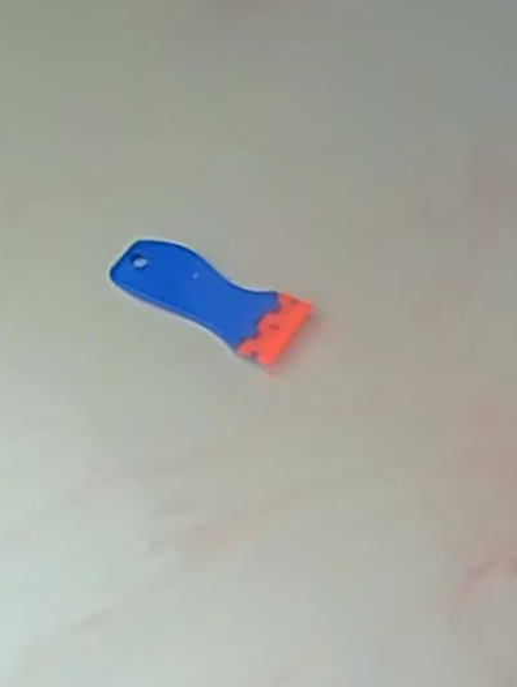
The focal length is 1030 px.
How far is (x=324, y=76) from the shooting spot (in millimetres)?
703

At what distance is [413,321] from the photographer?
19.45 inches

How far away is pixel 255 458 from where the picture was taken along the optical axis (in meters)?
0.45

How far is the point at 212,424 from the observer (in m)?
0.46

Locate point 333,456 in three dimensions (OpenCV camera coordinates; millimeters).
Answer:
(33, 50, 449)

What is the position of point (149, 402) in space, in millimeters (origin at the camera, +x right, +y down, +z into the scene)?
(-50, 27, 468)

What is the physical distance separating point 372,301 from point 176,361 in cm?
9.9

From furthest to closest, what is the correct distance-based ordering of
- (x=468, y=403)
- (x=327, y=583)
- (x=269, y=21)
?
(x=269, y=21) → (x=468, y=403) → (x=327, y=583)

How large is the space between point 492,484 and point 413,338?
0.263ft

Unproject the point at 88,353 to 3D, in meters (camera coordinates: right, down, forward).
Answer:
(-0.080, 0.005, 0.482)

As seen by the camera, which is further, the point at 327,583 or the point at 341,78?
the point at 341,78

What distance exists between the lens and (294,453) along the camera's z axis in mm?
449

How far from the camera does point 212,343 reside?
1.581 feet

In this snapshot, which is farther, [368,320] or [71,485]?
[368,320]

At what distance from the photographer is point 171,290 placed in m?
0.50

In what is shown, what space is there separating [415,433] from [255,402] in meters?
0.07

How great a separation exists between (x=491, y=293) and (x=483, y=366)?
0.04m

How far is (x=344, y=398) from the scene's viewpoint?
0.46 m

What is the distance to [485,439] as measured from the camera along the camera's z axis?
461mm

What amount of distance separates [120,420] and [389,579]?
13.8cm

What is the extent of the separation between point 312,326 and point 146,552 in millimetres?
134

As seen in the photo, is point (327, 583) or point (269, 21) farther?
point (269, 21)

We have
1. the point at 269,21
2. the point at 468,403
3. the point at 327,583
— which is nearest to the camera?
the point at 327,583
